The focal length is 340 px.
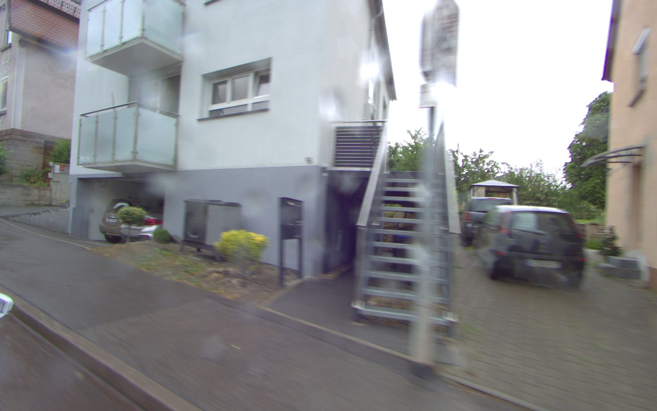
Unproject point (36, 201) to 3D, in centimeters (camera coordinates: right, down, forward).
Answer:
(-1136, -49, 1306)

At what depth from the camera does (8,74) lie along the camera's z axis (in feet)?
50.3

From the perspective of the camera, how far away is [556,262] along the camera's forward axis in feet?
19.8

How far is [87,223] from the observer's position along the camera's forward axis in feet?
38.6

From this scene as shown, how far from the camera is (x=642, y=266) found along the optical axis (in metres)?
6.99

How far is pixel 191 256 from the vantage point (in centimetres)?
717

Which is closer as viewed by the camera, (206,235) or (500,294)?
(500,294)

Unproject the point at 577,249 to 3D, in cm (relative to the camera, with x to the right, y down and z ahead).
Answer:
(439, 59, 601)

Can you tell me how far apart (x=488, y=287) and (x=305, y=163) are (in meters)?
4.08

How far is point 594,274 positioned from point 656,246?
52.0 inches

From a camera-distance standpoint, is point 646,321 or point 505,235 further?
point 505,235

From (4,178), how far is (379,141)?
17.3 m

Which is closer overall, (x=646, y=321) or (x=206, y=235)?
(x=646, y=321)

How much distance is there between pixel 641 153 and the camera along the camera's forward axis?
739cm

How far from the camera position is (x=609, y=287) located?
639 cm

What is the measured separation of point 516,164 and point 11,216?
37.0 m

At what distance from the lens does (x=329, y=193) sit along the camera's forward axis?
701cm

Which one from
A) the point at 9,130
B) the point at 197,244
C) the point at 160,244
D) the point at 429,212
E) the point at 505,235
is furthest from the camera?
the point at 9,130

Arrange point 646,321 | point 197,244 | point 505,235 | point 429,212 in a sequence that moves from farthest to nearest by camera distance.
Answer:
point 197,244 → point 505,235 → point 646,321 → point 429,212

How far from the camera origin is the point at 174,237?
846 centimetres

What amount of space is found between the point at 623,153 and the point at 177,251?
10506 mm

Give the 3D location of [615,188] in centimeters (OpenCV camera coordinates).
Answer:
(812, -73, 959)

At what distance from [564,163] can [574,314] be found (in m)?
39.1
